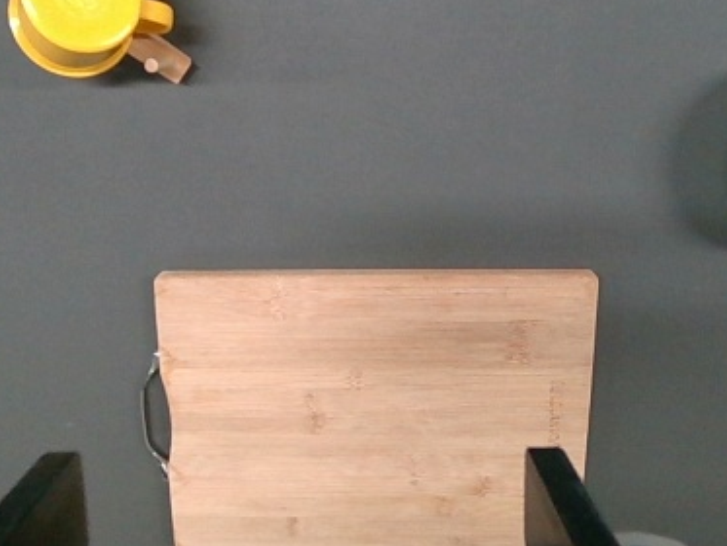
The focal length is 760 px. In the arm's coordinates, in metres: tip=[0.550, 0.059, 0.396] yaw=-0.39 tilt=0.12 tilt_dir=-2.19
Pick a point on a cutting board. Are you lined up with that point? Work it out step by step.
Cutting board: pixel (359, 410)
Going straight down, the gripper lands at: (355, 187)
Gap right in the image ≈ 0.000 m
Gap up in the image ≈ -0.174 m
Image right, in the arm's axes = (cos(yaw), sin(yaw)) = (cos(-0.39), sin(-0.39)) = (0.925, -0.380)
Image up, in the arm's axes = (-sin(yaw), cos(yaw)) = (0.380, 0.925)
Move = gap right × image right + gap up × image up = 0.000 × (0.925, -0.380) + (-0.174) × (0.380, 0.925) = (-0.066, -0.161) m
New position = tip + move = (0.550, 0.059) + (-0.066, -0.161) = (0.484, -0.102) m
Distance to move = √((-0.066)² + (-0.161)²) = 0.174 m
Lined up (within 0.02 m)? 0.174 ≥ 0.02, so no
